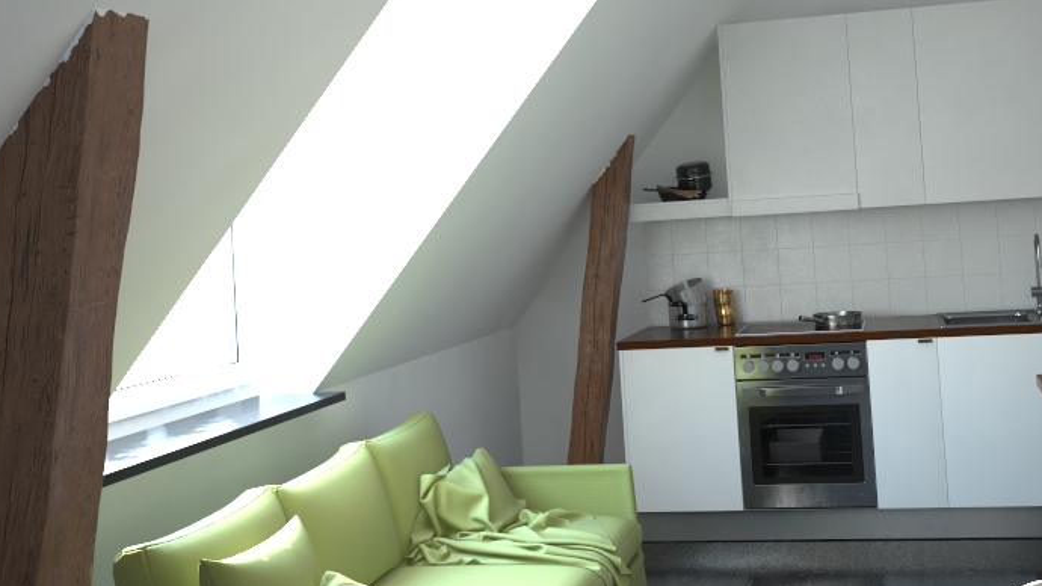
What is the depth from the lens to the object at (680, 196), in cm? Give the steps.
Edge pixels: (659, 194), (705, 197)
Actual size across the line of sight: about 22.7 cm
Size in pixels = sqrt((705 - 659)^2 + (197 - 194)^2) = 46 px
Focal length: about 1340 px
Distance from the camera = focal length * actual size / size in pixels = 1340 * 22.7 / 46 = 661.3 cm
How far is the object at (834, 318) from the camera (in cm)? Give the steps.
Edge pixels: (798, 320), (862, 318)
Actual size across the line of sight: about 30.1 cm
Size in pixels = sqrt((862 - 798)^2 + (320 - 318)^2) = 64 px
Distance from the camera = focal length * actual size / size in pixels = 1340 * 30.1 / 64 = 630.2 cm
